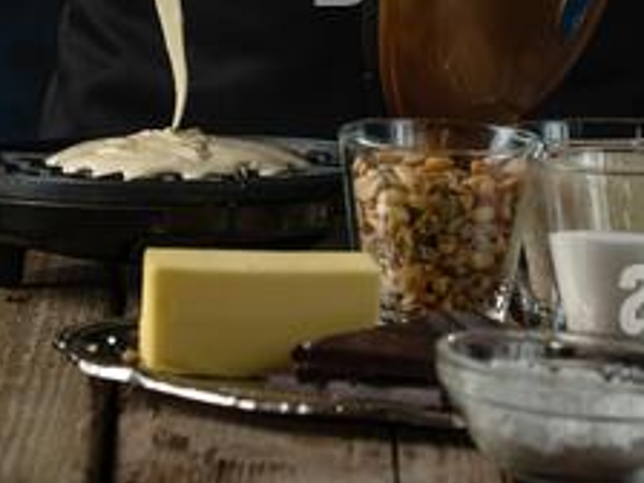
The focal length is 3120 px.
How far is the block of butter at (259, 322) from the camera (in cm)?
119.7
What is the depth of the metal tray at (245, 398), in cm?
115.4
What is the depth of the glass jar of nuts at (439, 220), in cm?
128.5
